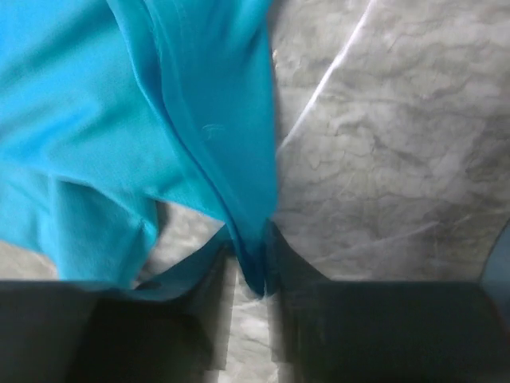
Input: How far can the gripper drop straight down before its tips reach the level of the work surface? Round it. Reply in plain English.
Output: To bring its tips level with the work surface, the hand must descend 2 centimetres.
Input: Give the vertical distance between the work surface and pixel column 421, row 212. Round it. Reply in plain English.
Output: Measured up from the work surface, pixel column 421, row 212 is at 0 centimetres.
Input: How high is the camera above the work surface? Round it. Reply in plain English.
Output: The lens's height over the work surface is 16 centimetres.
